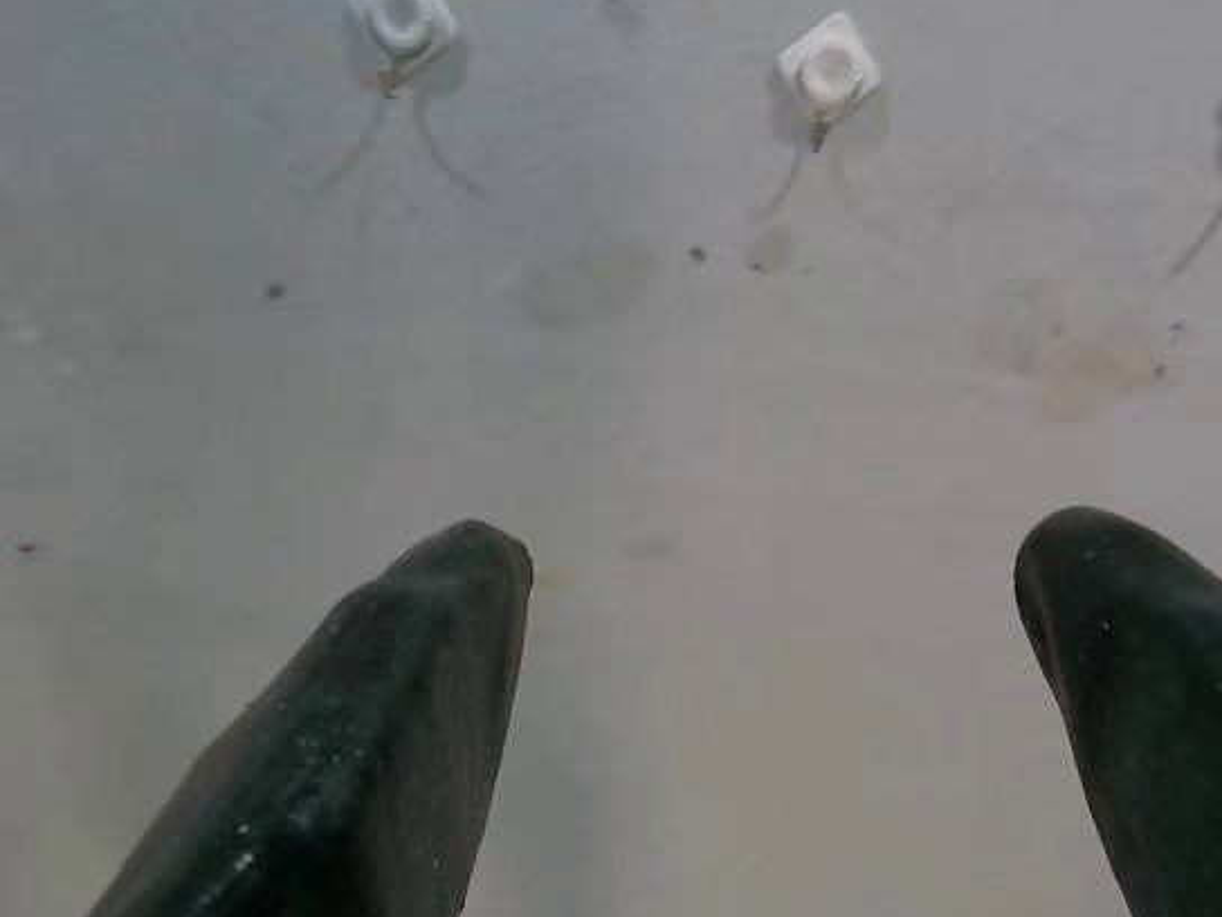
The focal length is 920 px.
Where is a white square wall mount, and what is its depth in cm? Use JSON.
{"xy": [832, 70], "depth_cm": 46.3}
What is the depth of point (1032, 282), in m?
0.512
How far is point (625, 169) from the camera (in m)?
0.482
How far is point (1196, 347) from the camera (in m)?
0.527
